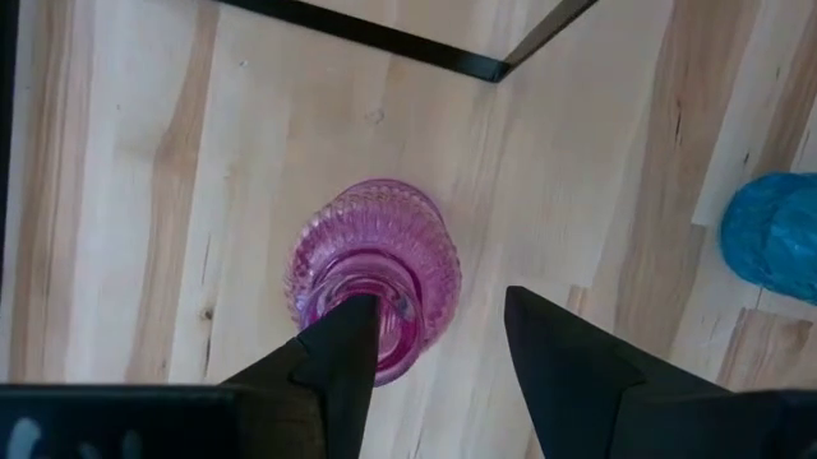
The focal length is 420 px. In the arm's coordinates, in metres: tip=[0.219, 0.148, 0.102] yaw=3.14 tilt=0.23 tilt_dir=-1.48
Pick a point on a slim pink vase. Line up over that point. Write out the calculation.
Slim pink vase: at (375, 249)
Going straight down, the gripper lands at: (445, 288)
Error right in the image: about -0.020 m
Error up in the image: about 0.013 m
Image right, in the arm's axes = (cos(yaw), sin(yaw)) = (cos(3.14), sin(3.14)) = (-1.000, 0.002)
Image up, in the arm's axes = (-sin(yaw), cos(yaw)) = (-0.002, -1.000)
Move = error right * image right + error up * image up = -0.020 * (-1.000, 0.002) + 0.013 * (-0.002, -1.000) = (0.020, -0.013) m
Goal = tip + move = (0.219, 0.148) + (0.020, -0.013) = (0.239, 0.135) m
Distance to move = sqrt(0.020^2 + (-0.013)^2) = 0.024 m
Lined up to begin with (within 0.02 m)? 0.024 >= 0.02, so no
